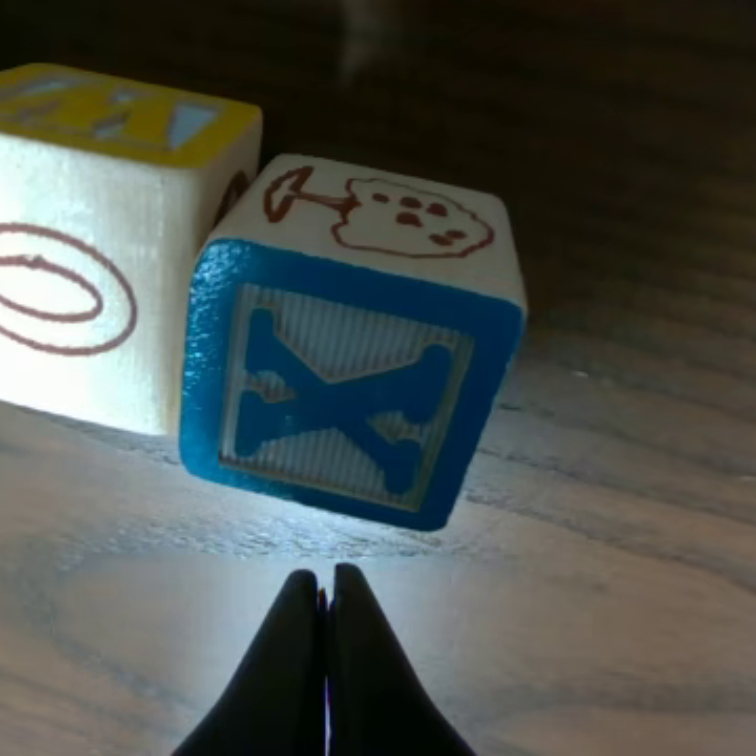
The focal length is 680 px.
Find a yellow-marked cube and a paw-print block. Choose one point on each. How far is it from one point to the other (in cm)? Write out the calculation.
Yellow-marked cube: at (74, 171), depth ≈ 5.9 cm
Paw-print block: at (358, 292), depth ≈ 6.0 cm
Offset across the image ≈ 2.7 cm
Depth offset = 6.0 - 5.9 = 0.1 cm
Straight-line distance = sqrt(offset across the image^2 + depth offset^2) = sqrt(2.7^2 + 0.1^2) = 2.7 cm
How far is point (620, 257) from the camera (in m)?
0.085
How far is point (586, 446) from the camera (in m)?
0.100
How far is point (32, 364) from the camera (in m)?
0.069
